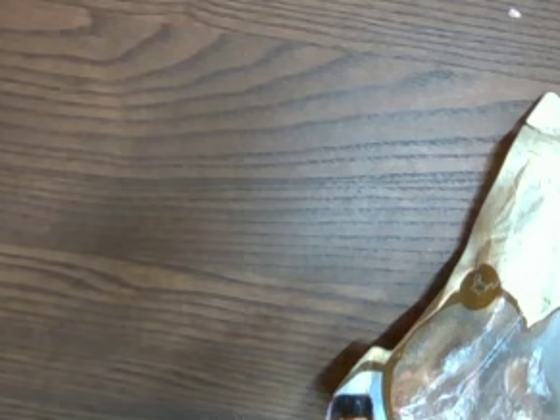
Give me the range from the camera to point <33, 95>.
12.9 inches, roughly.
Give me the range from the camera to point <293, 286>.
12.8 inches, roughly.
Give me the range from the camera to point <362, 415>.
11.4 inches, roughly.
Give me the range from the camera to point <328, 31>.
13.0 inches, roughly.
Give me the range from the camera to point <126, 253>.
12.8 inches, roughly.
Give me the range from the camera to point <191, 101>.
12.9 inches, roughly.
